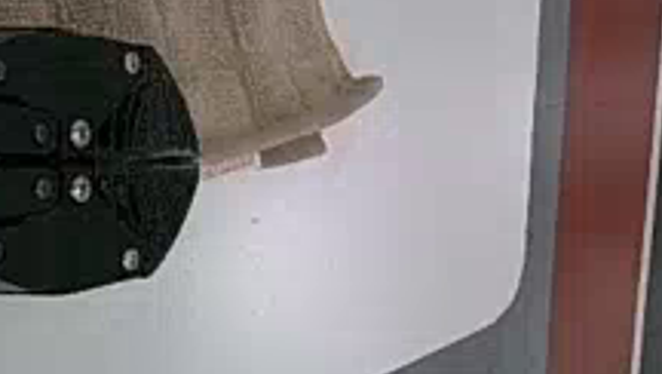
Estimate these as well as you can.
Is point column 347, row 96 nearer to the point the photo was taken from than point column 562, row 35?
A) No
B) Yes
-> B
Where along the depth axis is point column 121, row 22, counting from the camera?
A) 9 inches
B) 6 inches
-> A
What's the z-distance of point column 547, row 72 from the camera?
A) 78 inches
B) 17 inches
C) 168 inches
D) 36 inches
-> A
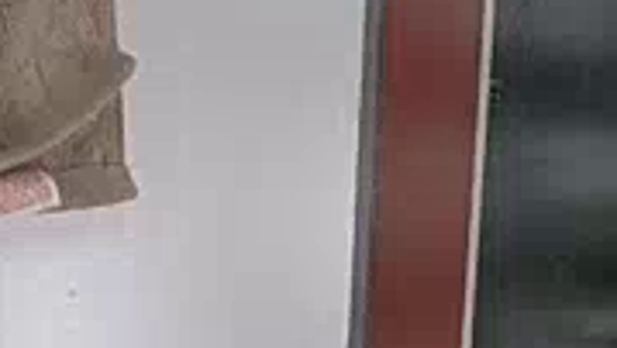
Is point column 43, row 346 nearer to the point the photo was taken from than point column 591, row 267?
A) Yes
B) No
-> A
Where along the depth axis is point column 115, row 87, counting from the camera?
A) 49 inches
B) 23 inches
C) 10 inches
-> C
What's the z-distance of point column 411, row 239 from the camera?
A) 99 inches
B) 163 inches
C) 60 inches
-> A
